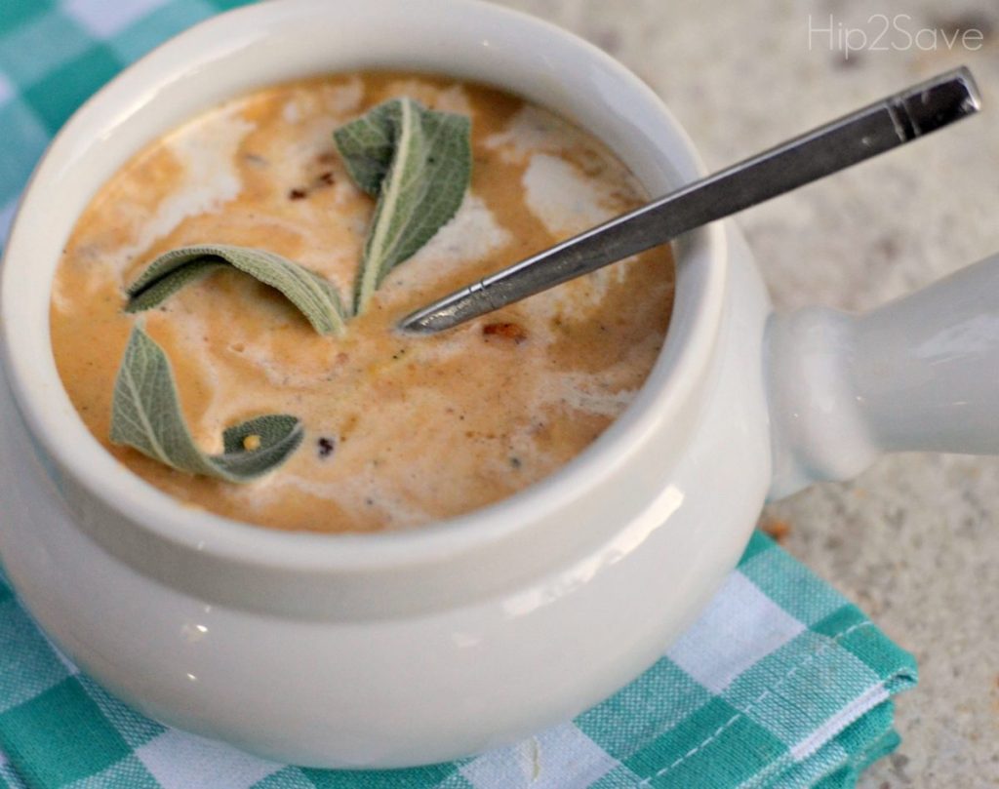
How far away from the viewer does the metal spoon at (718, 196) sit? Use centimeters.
Approx. 31.7 centimeters.
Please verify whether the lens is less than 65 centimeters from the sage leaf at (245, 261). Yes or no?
Yes.
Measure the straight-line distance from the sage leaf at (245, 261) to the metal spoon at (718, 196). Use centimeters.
Approx. 8.0 centimeters.
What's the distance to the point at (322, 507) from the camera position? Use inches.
Approx. 12.1 inches.
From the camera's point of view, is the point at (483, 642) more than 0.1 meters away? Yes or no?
Yes.
